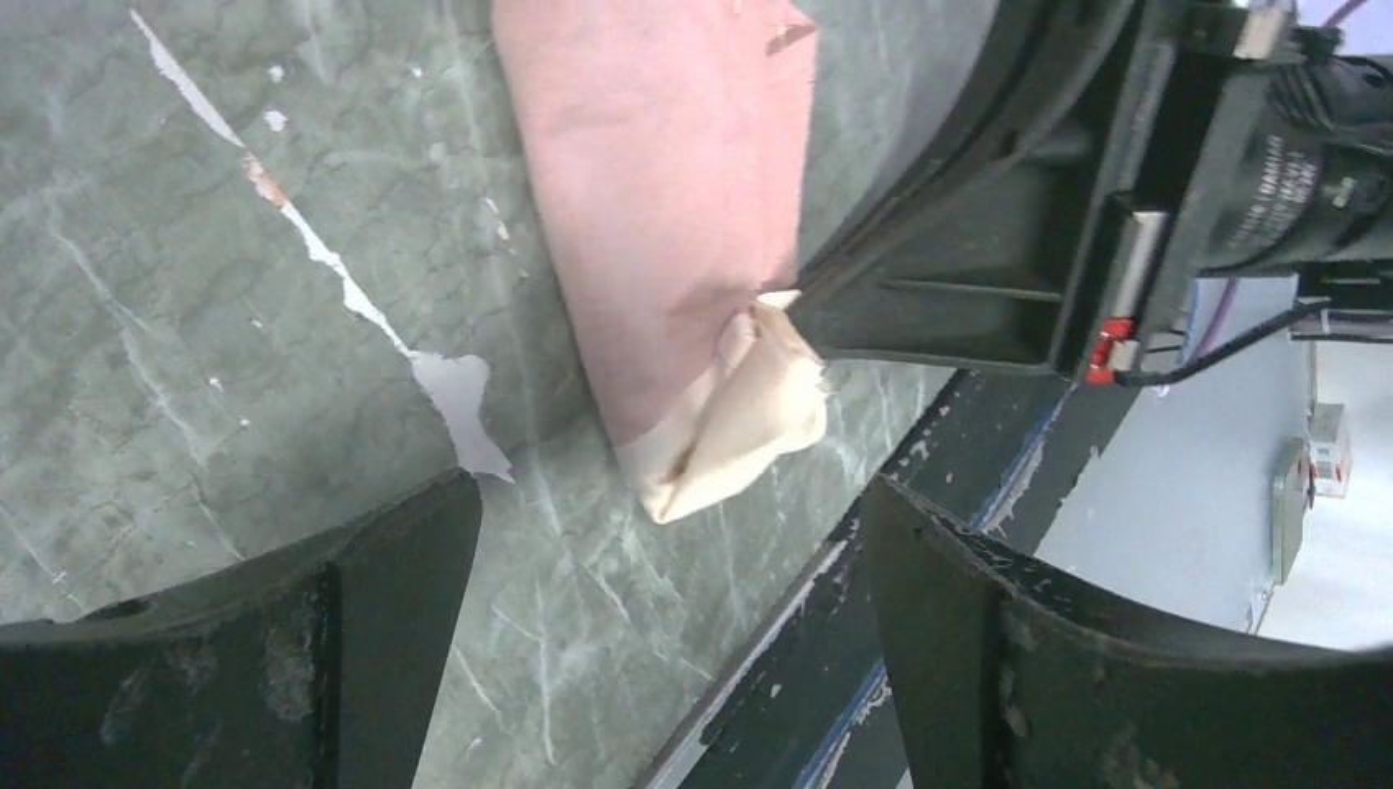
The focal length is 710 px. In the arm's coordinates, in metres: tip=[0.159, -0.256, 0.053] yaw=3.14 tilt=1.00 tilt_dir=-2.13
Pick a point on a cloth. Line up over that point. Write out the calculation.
Cloth: pixel (659, 86)
Where the gripper would land: (559, 452)
Gap right in the picture ≈ 0.021 m
Gap up in the picture ≈ 0.093 m
Picture right, in the arm's axes = (cos(yaw), sin(yaw)) = (cos(3.14), sin(3.14)) = (-1.000, 0.002)
Picture up, in the arm's axes = (-sin(yaw), cos(yaw)) = (-0.002, -1.000)
Move = gap right × picture right + gap up × picture up = 0.021 × (-1.000, 0.002) + 0.093 × (-0.002, -1.000) = (-0.021, -0.093) m
Target = tip + move = (0.159, -0.256) + (-0.021, -0.093) = (0.138, -0.349) m
Length of the move = √((-0.021)² + (-0.093)²) = 0.095 m
Lined up to begin with (within 0.02 m)? 0.095 ≥ 0.02, so no
